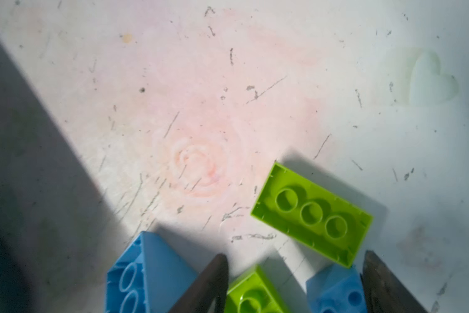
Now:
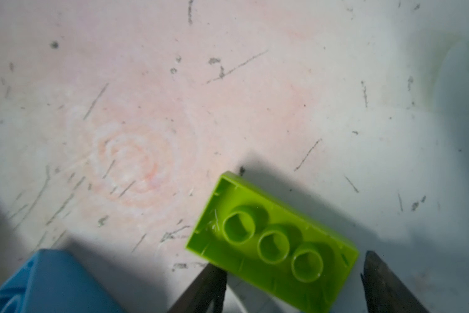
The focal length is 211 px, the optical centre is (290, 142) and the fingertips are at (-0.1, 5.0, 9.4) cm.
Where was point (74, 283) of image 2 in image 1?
[167, 254]
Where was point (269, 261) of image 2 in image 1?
[309, 224]
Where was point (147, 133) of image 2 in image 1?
[207, 143]
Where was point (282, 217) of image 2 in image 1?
[315, 193]
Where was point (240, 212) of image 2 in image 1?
[287, 189]
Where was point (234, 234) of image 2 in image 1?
[282, 206]
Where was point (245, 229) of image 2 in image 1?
[289, 203]
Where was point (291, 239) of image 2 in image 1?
[324, 208]
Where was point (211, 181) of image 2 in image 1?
[254, 172]
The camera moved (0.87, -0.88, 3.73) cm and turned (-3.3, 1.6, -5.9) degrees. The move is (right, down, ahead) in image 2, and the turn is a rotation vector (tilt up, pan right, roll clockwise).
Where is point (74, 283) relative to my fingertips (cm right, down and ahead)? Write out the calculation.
Same point in image 1: (167, 254)
Lens distortion: small
Corrected for the turn = (167, 254) rotated by (3.3, -1.6, 5.9) degrees = (152, 227)
Shift in x = 152 − 74 = 78 px
Pixels from centre = 152 − 290 = -138 px
Depth = (focal length × move right − pixels from centre × move ahead) ÷ shift = (211 × 0.87 − (-138) × 3.73) ÷ 78 = (183.57 − (-514.74)) ÷ 78 = 698.31 ÷ 78 = 9.0 cm
Right of the camera ≈ -9.2 cm
Down from the camera ≈ 5.6 cm
From the fingertips = (right, down, depth) − fingertips = (-9.2, 5.6, 9.0) − (-0.1, 5.0, 9.4) = (-9.1, 0.6, -0.4) cm
Between the fingers? no
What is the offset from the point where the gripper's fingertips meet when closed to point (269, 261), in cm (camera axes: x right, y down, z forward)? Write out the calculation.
Same point in image 1: (309, 224)
Lens distortion: small
Corrected for the turn = (309, 224) rotated by (3.3, -1.6, 5.9) degrees = (295, 211)
Shift in y = 211 − 261 = -50 px
Pixels from centre = 211 − 142 = 69 px
Depth = (focal length × move down − pixels from centre × move ahead) ÷ shift = (211 × (-0.88) − 69 × 3.73) ÷ (-50) = (-185.68 − 257.37) ÷ (-50) = -443.05 ÷ (-50) = 8.9 cm
Right of the camera ≈ -0.9 cm
Down from the camera ≈ 4.7 cm
From the fingertips = (right, down, depth) − fingertips = (-0.9, 4.7, 8.9) − (-0.1, 5.0, 9.4) = (-0.8, -0.3, -0.5) cm
Between the fingers? yes
